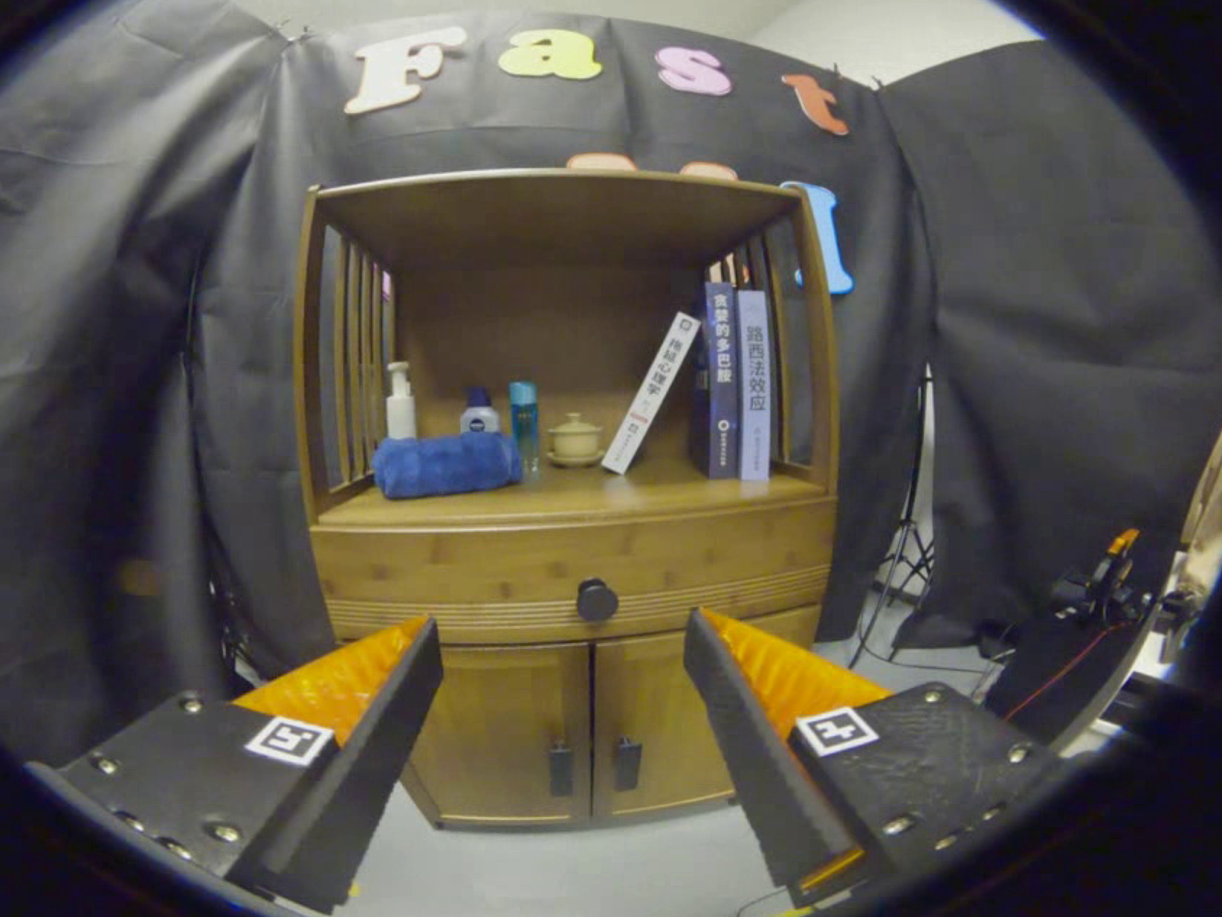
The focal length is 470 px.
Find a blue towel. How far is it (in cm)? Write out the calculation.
Location: (461, 462)
Endpoints: (374, 470), (520, 457)
Size in the image = √((520 − 374)² + (470 − 457)²) = 147 px
Actual size ≈ 17.4 cm
Distance = focal length × actual size ÷ size in the image = 470 × 17.4 ÷ 147 = 55.6 cm
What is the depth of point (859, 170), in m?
0.830
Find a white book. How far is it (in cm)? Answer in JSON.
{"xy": [642, 416], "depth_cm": 62.0}
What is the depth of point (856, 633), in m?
1.104
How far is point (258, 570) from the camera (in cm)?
70.7
